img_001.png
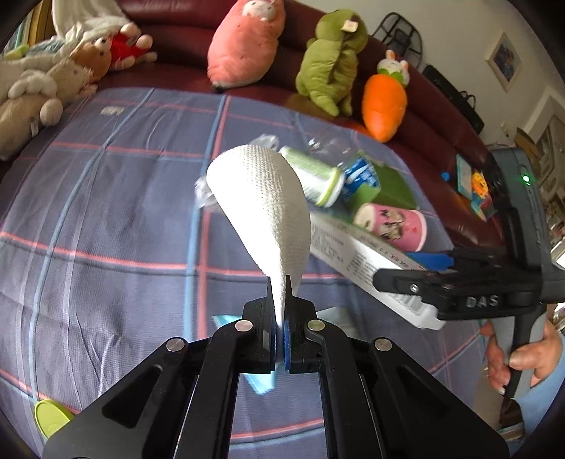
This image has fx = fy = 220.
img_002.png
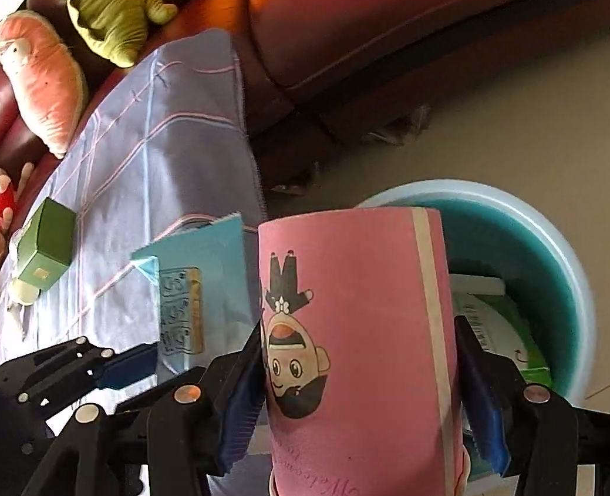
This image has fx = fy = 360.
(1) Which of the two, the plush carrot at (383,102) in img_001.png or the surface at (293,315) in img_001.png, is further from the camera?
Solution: plush carrot at (383,102) in img_001.png
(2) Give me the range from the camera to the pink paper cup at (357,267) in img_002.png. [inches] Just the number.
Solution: 3.2
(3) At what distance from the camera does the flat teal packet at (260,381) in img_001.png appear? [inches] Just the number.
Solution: 5.8
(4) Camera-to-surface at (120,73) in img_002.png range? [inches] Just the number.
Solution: 31.0
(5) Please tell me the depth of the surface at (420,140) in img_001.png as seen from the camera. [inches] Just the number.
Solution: 38.6
